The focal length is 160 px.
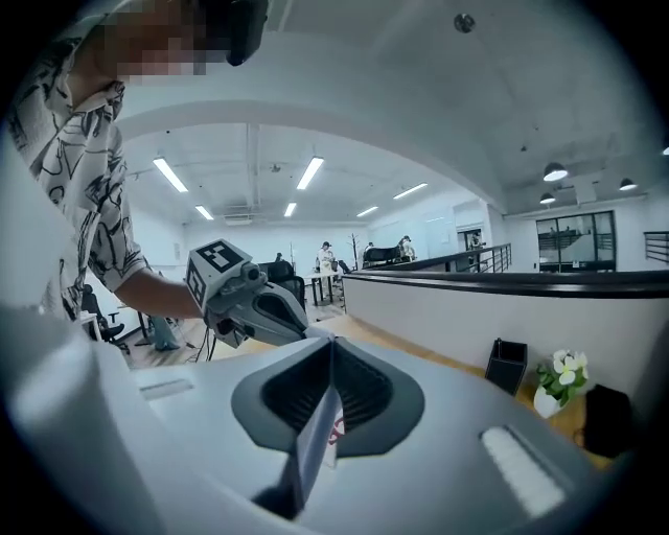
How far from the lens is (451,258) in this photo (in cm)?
164.8

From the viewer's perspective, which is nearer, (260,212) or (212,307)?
(212,307)

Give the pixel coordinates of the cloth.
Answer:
(313, 443)

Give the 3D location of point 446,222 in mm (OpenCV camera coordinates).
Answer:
(3498, -1230, 4248)

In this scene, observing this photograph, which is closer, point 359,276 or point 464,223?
point 359,276

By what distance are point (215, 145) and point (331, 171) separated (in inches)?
109.77

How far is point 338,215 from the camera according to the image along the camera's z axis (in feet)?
20.034

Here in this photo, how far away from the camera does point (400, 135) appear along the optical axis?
3.939 feet

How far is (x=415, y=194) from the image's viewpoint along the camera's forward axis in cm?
505.0

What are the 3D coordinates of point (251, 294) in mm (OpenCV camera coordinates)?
(-120, 47, 211)

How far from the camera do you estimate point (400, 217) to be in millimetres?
5672

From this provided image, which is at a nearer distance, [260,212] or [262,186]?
[262,186]

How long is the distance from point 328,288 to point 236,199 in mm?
4073

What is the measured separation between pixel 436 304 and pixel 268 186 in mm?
5030

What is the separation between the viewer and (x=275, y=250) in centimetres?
534.6

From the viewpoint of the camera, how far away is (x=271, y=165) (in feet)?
8.409

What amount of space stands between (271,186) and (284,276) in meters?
4.058

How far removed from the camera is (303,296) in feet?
4.528
